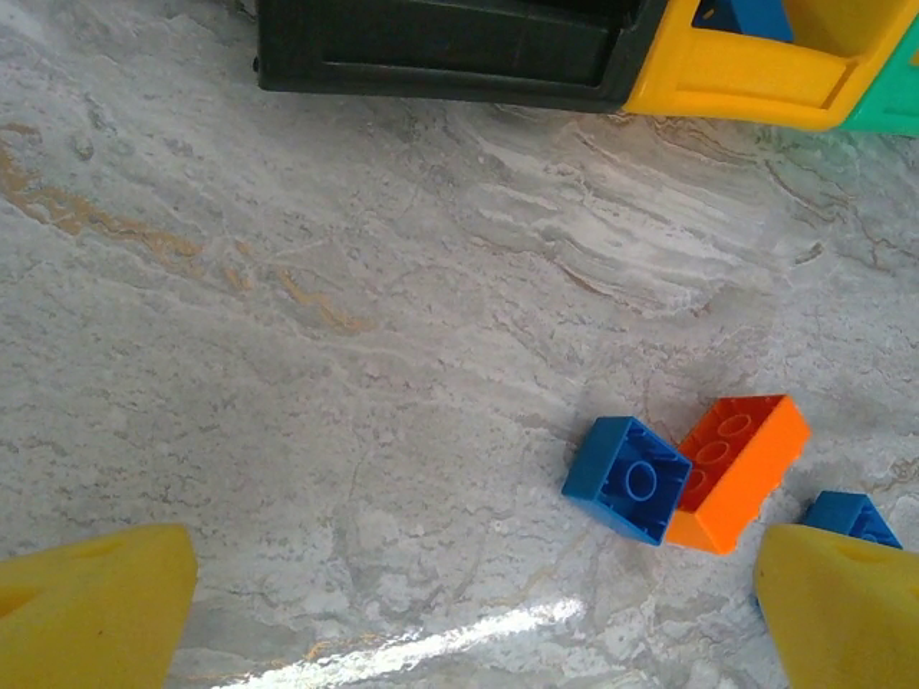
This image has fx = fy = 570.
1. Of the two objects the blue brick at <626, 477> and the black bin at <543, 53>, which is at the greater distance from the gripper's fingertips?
The black bin.
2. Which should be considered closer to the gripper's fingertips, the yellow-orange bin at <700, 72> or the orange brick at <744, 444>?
The orange brick.
